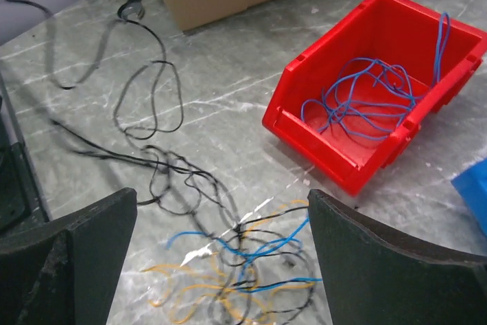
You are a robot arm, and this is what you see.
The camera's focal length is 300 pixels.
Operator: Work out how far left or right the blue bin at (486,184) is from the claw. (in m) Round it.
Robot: 0.20 m right
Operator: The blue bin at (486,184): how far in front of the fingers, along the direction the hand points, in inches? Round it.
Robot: 2 in
